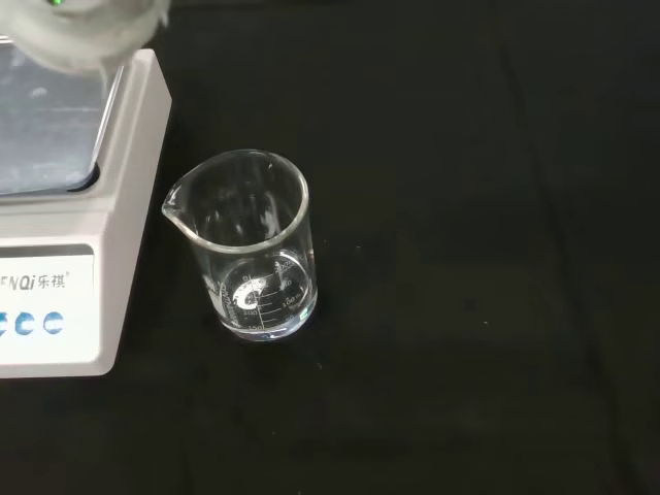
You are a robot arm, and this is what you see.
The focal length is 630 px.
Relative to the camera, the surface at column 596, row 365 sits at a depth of 353 millimeters.
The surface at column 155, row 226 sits 425 millimeters from the camera.
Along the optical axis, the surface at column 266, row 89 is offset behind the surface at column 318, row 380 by 151 millimeters.
